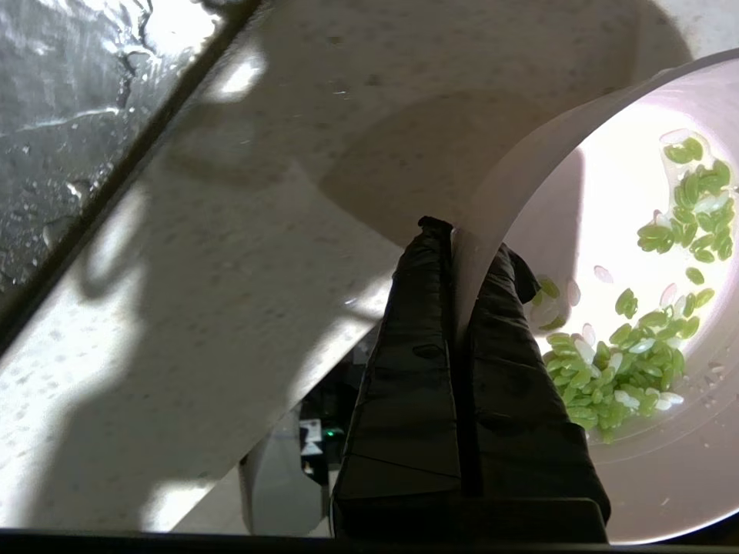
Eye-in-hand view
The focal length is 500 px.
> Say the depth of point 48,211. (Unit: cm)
16.2 centimetres or so.
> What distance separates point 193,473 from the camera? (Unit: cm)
Maybe 22.2 centimetres.
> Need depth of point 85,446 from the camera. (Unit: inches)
It's roughly 8.0 inches from the lens.
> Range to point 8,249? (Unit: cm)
It's 16.5 centimetres away.
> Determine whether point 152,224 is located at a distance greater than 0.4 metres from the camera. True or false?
false
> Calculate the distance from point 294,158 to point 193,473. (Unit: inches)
About 5.7 inches, straight-line.
